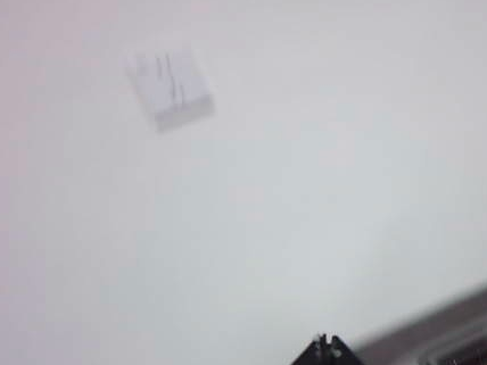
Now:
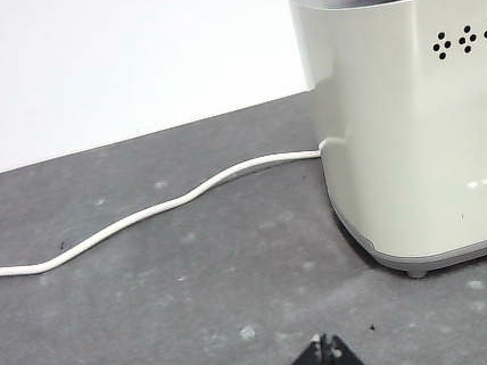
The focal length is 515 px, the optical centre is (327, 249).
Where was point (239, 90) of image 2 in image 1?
hidden
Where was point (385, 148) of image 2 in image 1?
out of view
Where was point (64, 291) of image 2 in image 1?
out of view
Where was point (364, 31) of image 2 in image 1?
out of view
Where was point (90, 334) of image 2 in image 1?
out of view
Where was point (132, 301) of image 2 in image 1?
out of view
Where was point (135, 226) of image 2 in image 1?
out of view
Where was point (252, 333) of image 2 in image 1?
out of view
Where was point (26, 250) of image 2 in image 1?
out of view
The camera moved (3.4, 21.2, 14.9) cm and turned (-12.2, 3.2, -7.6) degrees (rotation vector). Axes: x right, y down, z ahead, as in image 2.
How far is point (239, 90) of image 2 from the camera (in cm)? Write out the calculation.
Same point in image 1: hidden, so can't triangulate
Estimated depth ~ 73.7 cm
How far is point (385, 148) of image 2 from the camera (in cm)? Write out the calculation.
Same point in image 1: out of view, so can't triangulate
Estimated depth ~ 28.5 cm
